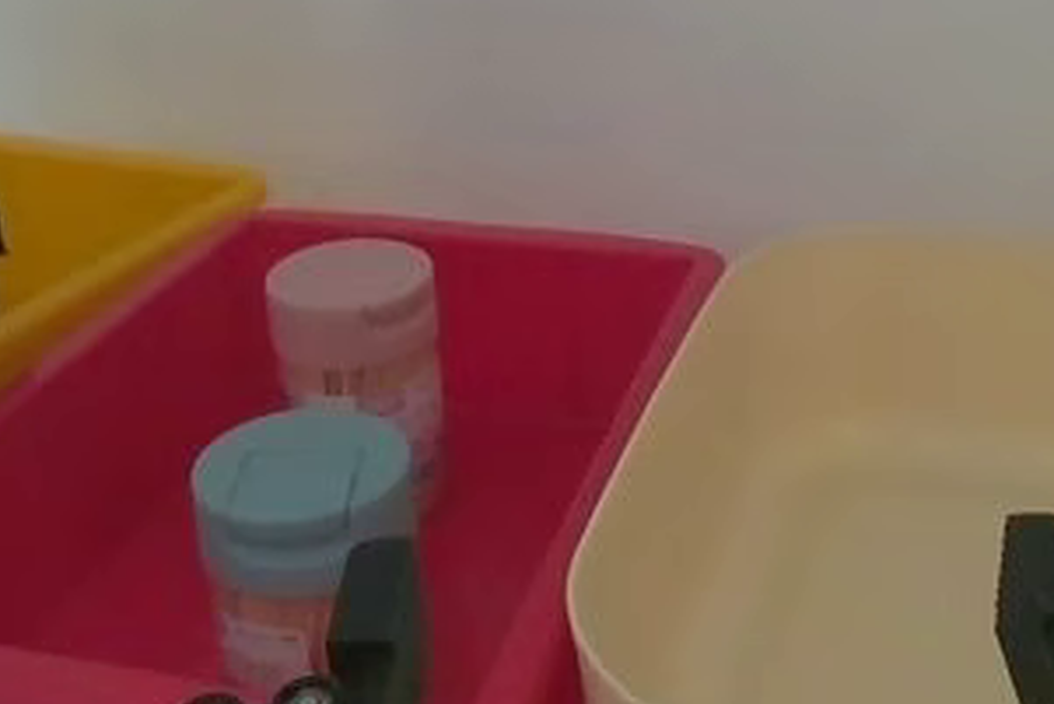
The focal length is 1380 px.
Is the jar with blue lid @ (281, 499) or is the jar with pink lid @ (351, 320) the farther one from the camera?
The jar with pink lid.
